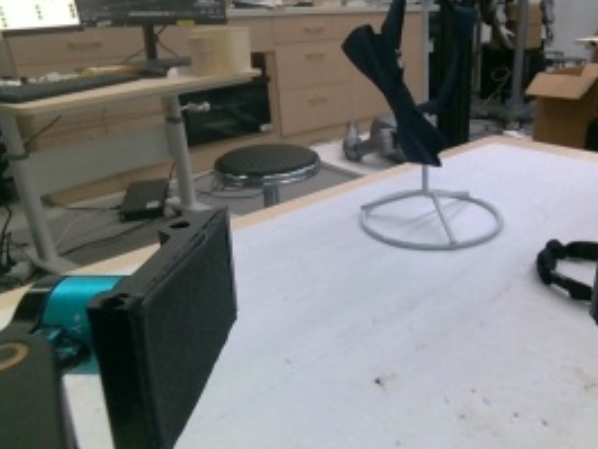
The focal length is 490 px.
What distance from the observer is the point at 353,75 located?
3199mm

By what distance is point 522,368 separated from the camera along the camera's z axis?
0.878 ft

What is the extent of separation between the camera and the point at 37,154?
1.719m

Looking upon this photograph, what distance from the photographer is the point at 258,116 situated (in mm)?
2984

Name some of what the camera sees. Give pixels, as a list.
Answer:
- hanging tie (409,55)

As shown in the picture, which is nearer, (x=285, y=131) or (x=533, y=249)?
(x=533, y=249)

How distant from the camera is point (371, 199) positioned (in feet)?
1.731

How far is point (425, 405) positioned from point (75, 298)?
0.216 meters

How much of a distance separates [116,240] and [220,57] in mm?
877

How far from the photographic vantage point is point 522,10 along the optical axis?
3158 millimetres

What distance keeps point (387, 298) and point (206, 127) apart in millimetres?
2585

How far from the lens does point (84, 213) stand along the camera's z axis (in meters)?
2.382

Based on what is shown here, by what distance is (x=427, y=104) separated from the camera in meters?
0.355

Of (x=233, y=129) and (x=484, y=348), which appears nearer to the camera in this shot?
(x=484, y=348)

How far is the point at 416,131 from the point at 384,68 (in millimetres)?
54

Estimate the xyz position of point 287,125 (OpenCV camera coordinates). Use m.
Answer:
(-0.061, -0.620, 3.083)

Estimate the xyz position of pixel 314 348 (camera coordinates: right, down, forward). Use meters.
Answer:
(0.011, 0.077, 0.306)

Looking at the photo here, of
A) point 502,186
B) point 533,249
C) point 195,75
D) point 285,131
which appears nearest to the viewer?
point 533,249
